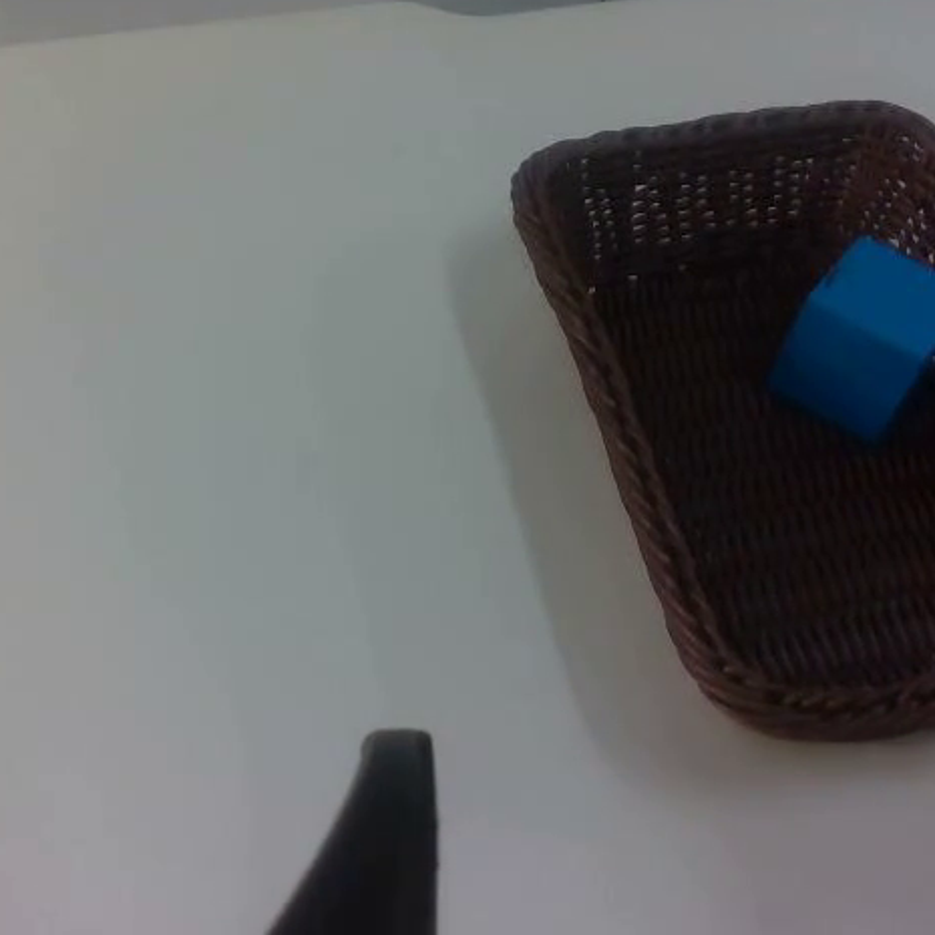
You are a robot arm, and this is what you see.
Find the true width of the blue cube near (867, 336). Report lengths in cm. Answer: 5.0
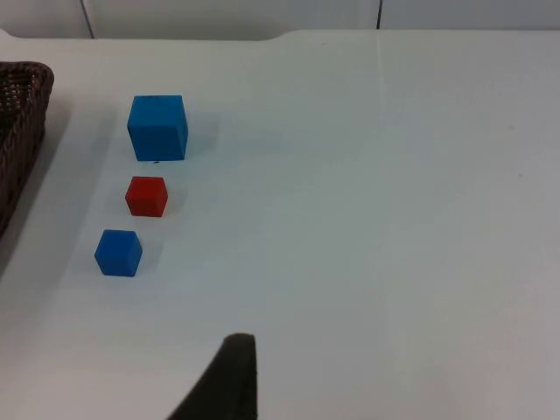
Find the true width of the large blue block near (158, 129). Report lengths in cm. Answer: 6.3
